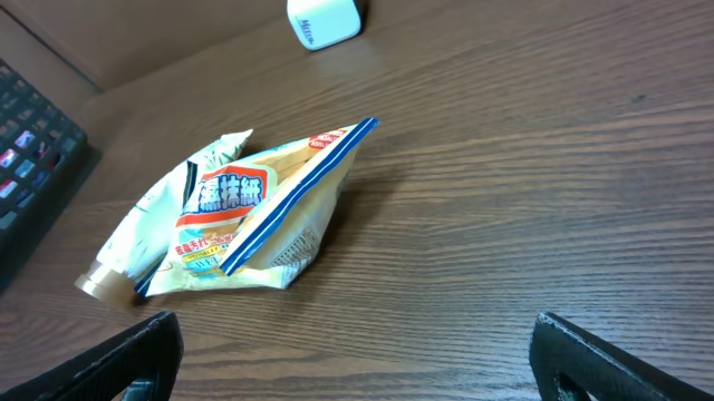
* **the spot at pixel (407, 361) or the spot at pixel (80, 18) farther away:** spot at pixel (80, 18)
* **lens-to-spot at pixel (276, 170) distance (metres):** 0.264
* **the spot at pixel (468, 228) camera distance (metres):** 0.234
